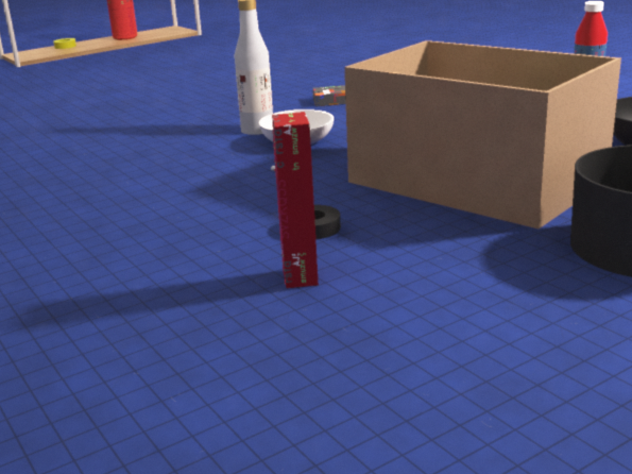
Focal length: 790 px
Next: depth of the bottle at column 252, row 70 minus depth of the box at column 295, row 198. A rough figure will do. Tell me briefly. 21 inches behind.
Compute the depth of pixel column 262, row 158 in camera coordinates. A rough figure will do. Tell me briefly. Roughly 51 inches from the viewpoint.
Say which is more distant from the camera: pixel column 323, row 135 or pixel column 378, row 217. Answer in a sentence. Pixel column 323, row 135 is further.
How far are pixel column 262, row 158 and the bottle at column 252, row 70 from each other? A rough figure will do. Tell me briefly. Close to 7 inches.
